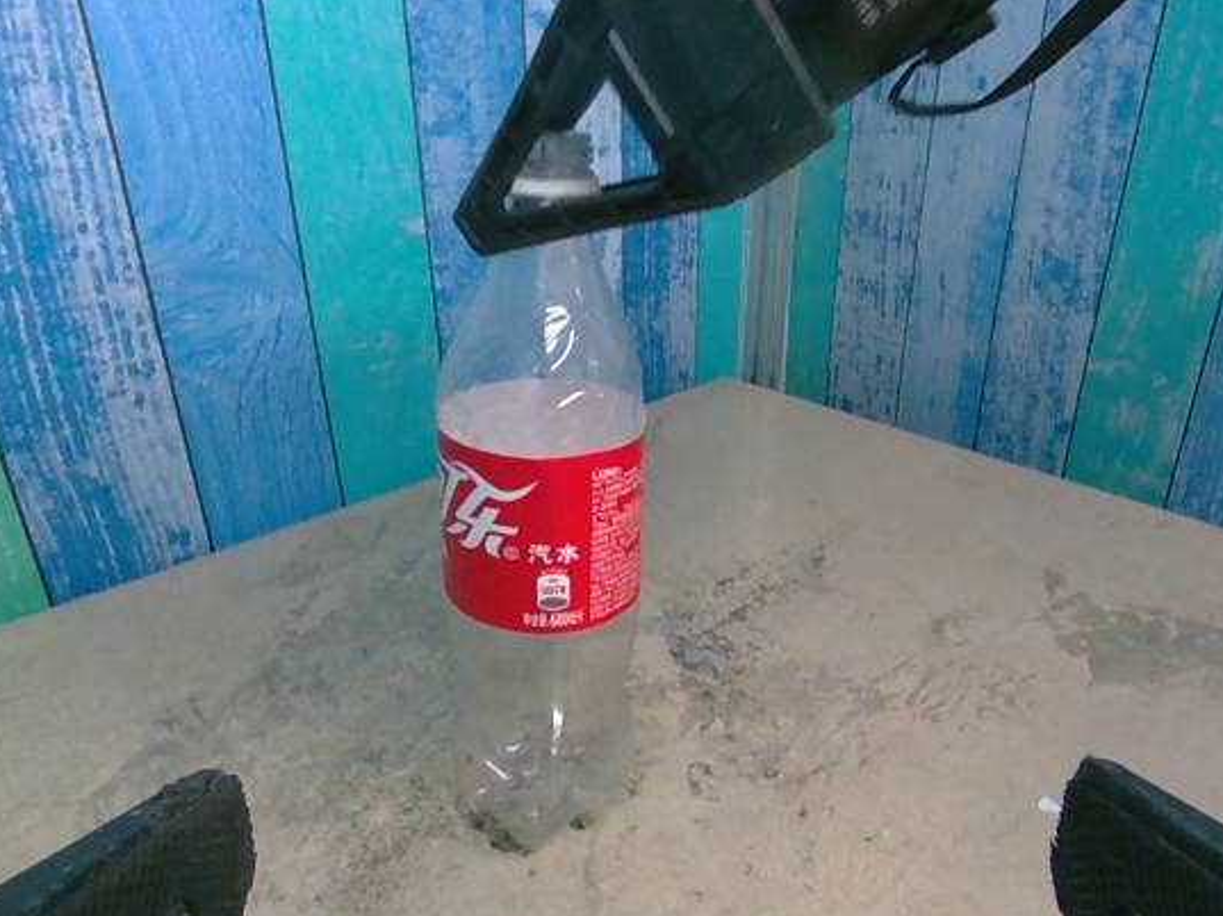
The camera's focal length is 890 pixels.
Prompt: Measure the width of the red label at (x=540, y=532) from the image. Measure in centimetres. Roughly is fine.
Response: 7

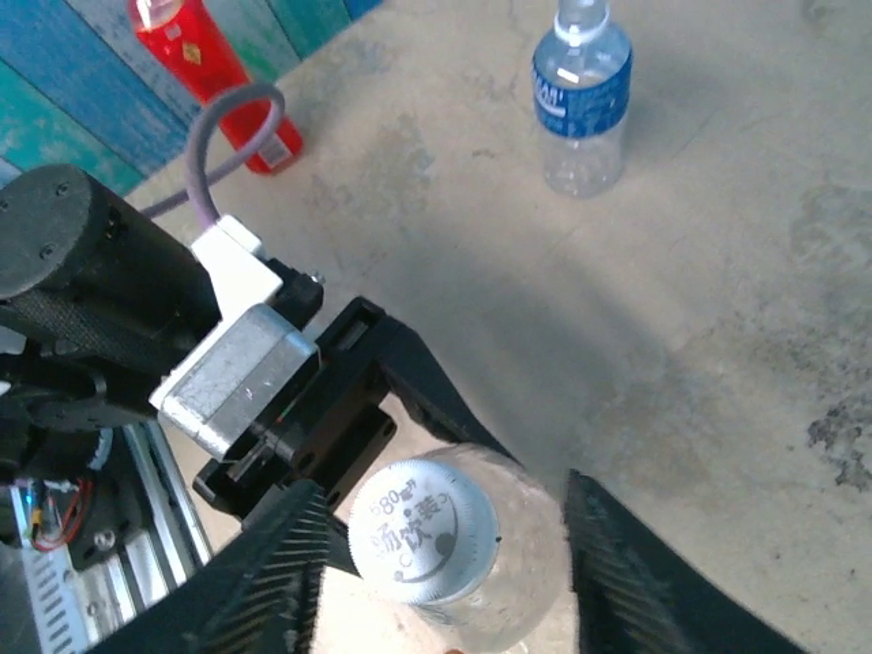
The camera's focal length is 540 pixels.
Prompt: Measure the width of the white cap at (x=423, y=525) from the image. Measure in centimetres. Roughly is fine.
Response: 3

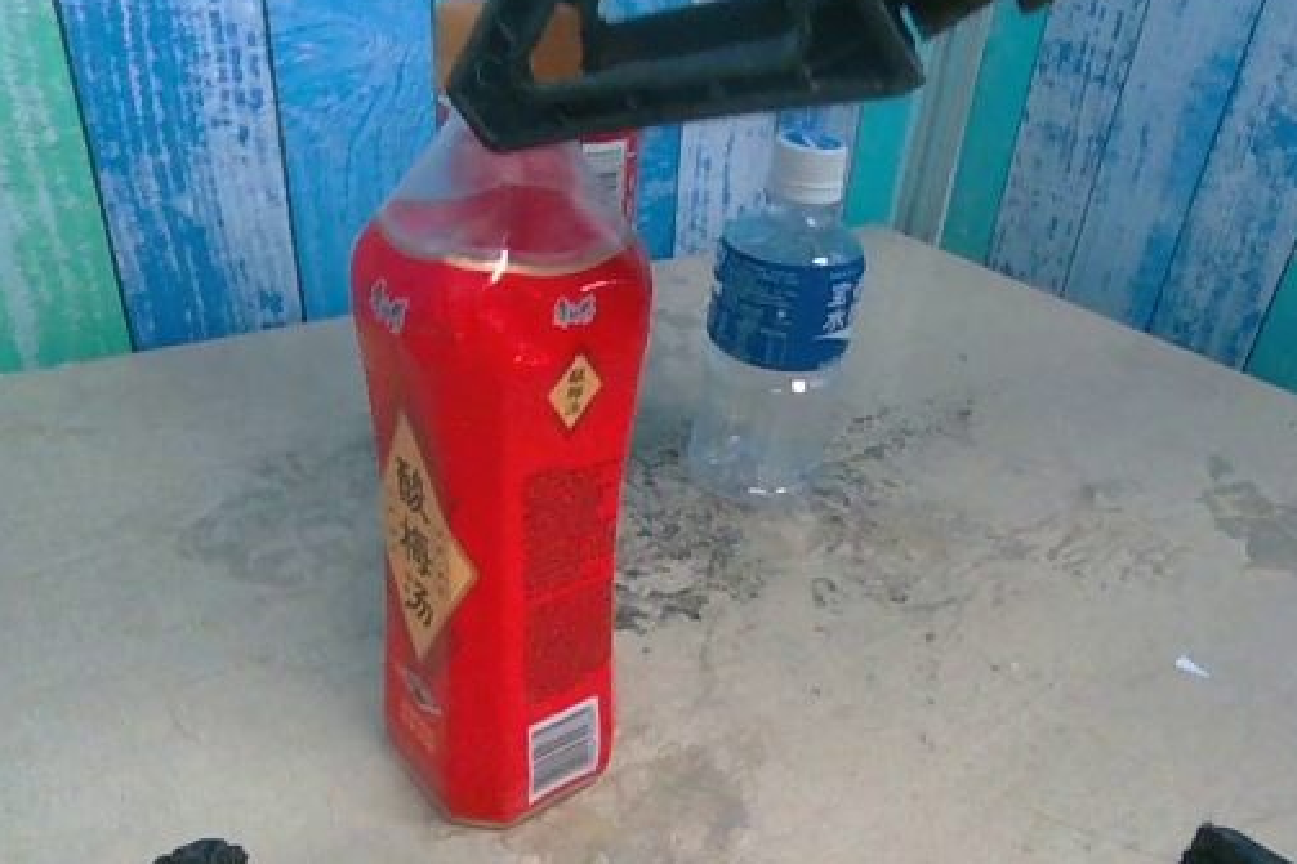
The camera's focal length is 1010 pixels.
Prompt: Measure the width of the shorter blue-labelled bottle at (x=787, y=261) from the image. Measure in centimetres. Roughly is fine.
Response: 6

